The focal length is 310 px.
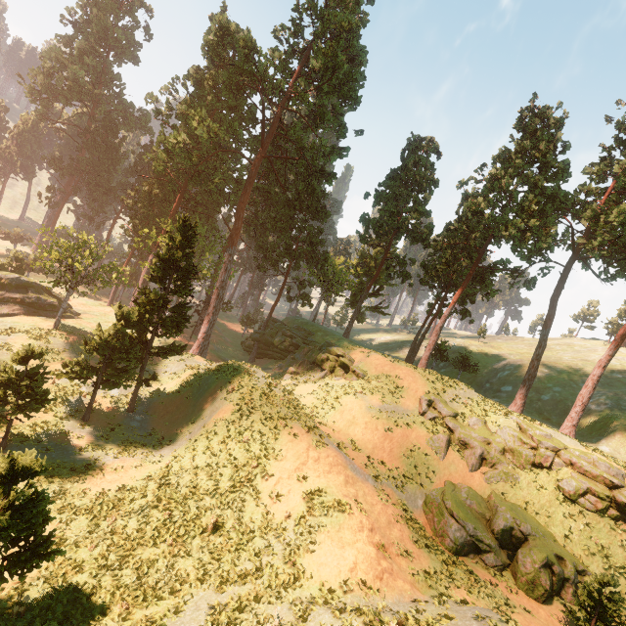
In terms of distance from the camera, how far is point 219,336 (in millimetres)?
53250

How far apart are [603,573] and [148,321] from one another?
31.0 meters

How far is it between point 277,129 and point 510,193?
97.4ft

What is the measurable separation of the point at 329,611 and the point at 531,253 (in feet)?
121

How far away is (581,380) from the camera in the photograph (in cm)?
3897

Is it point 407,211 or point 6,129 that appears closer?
point 407,211

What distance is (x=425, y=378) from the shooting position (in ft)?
99.7

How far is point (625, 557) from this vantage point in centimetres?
1781

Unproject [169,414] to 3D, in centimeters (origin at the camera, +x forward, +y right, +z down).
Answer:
(2620, -1200, 848)

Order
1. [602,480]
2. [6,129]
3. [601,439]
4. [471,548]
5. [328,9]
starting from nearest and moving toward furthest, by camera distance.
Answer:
1. [471,548]
2. [602,480]
3. [601,439]
4. [328,9]
5. [6,129]

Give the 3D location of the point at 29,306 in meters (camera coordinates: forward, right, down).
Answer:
(32.72, -29.60, -0.66)

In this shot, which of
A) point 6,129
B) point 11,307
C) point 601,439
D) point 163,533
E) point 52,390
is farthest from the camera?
point 6,129

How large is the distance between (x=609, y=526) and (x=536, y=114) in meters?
36.1

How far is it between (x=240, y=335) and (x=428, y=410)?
42723 mm

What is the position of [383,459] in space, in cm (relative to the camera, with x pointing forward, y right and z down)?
(2380, 539, 1112)

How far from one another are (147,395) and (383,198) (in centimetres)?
3633

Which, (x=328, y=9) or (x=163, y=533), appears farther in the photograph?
(x=328, y=9)

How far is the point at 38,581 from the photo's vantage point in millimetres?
11984

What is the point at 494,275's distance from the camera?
3472 cm

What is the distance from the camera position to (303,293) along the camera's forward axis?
47969 mm

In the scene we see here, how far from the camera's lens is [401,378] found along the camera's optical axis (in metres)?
30.5

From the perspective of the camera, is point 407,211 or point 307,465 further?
point 407,211

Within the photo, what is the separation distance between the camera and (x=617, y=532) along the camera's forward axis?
727 inches
